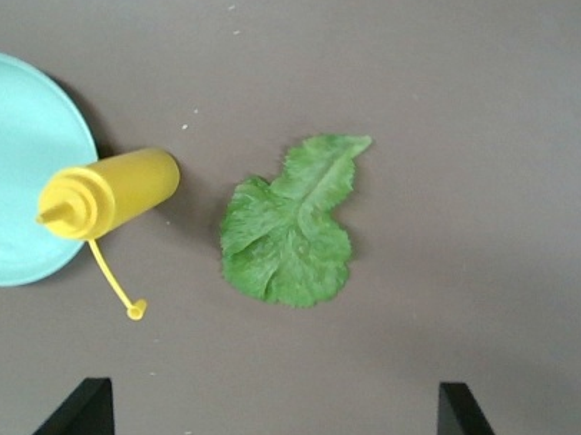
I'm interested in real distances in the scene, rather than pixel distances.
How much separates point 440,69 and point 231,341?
302mm

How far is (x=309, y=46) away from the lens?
0.448 metres

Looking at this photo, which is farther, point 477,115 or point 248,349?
point 248,349

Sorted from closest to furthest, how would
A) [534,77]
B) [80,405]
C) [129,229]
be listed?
1. [80,405]
2. [534,77]
3. [129,229]

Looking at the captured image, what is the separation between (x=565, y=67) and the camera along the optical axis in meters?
0.429

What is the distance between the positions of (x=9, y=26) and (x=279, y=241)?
29.3cm

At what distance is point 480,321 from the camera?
485 mm

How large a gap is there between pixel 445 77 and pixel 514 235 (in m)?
0.146

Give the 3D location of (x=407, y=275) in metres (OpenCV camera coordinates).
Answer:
(0.102, 0.050, 0.483)

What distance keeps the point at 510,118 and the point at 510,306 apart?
0.540 feet

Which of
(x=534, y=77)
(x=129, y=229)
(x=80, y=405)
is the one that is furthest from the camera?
(x=129, y=229)

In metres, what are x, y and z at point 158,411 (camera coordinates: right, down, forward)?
(-0.125, 0.184, 0.540)

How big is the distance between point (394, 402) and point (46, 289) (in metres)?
0.337

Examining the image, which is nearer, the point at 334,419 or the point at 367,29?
the point at 367,29

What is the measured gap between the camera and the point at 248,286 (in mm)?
487

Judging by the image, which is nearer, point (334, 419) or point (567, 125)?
point (567, 125)

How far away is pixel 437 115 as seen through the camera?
449mm

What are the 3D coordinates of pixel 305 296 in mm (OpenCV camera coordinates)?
(14, 70, 492)

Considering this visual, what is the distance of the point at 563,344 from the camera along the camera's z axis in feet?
1.581

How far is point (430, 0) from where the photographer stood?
0.429m

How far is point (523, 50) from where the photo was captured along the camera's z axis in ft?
1.410

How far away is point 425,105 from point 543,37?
0.348 ft

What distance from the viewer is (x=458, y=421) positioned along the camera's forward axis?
0.126 metres
